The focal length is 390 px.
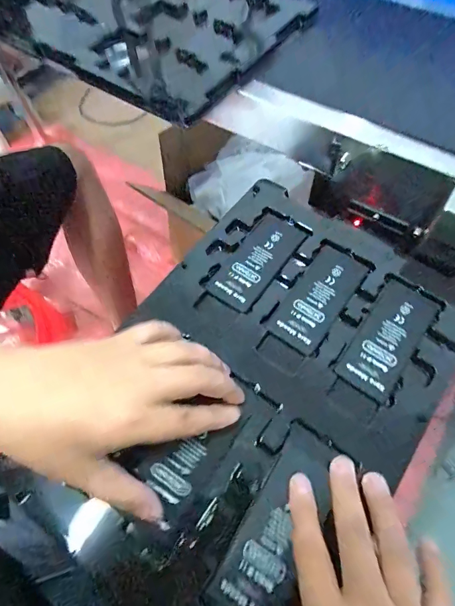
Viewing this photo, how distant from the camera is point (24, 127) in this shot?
1.574 meters

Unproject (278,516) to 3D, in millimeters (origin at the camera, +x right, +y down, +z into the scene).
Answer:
(32, 135, 245)

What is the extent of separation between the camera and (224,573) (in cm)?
23.3

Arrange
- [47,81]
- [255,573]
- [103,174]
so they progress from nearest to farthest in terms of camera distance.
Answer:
[255,573] < [103,174] < [47,81]

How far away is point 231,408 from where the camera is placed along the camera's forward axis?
0.264 meters

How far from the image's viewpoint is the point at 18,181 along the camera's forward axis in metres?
0.718

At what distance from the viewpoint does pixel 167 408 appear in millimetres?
231

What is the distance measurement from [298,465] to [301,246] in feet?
0.588

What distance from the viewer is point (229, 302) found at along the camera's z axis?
0.322m

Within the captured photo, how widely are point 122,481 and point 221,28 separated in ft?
1.413

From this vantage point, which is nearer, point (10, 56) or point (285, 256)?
point (285, 256)

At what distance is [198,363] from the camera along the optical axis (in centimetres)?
24.9

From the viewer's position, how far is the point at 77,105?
1.534 m

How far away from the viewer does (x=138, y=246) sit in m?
1.189

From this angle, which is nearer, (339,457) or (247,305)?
(339,457)

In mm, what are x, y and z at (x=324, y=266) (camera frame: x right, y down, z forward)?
(84, -32, 334)

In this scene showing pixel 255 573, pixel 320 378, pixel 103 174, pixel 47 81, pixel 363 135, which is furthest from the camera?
pixel 47 81

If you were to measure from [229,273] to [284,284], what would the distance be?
48mm

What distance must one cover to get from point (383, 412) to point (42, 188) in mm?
722

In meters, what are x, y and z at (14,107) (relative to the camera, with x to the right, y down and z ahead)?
(-0.822, -0.756, 1.495)

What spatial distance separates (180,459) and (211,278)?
0.146m

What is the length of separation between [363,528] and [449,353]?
0.151 m

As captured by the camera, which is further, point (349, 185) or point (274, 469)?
point (349, 185)
